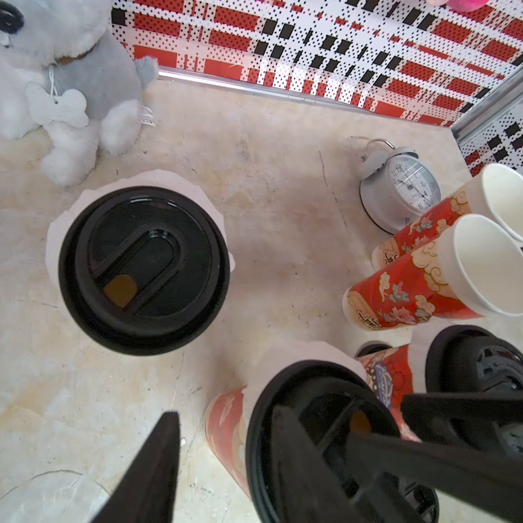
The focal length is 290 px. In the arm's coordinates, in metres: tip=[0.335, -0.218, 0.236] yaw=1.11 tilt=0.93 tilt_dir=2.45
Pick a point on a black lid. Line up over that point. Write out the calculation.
Black lid: at (143, 262)
Spot straight below the gripper: (159, 410)
Gap right in the image ~ -0.031 m
Gap up in the image ~ 0.066 m
Image right, in the arm's axes = (cos(yaw), sin(yaw)) = (cos(1.11), sin(1.11)) = (0.445, 0.896)
Image up, in the arm's axes = (-sin(yaw), cos(yaw)) = (-0.896, 0.445)
Move = gap right * image right + gap up * image up = -0.031 * (0.445, 0.896) + 0.066 * (-0.896, 0.445) = (-0.073, 0.002) m
Target = tip + move = (0.335, -0.218) + (-0.073, 0.002) = (0.262, -0.216) m
Length of the move = sqrt((-0.073)**2 + 0.002**2) = 0.073 m
Already lined up (within 0.02 m)? 0.073 >= 0.02, so no
